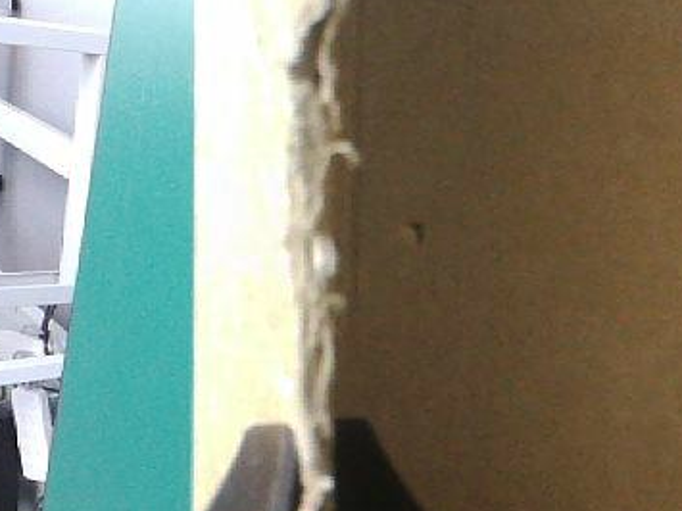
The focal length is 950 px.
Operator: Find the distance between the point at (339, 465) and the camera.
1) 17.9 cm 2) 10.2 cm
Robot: 2
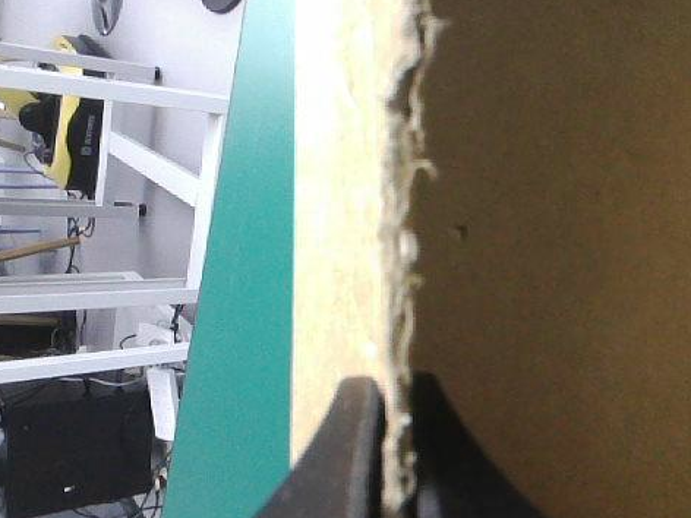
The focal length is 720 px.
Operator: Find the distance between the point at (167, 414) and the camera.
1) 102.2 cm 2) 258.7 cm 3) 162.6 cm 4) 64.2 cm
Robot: 2
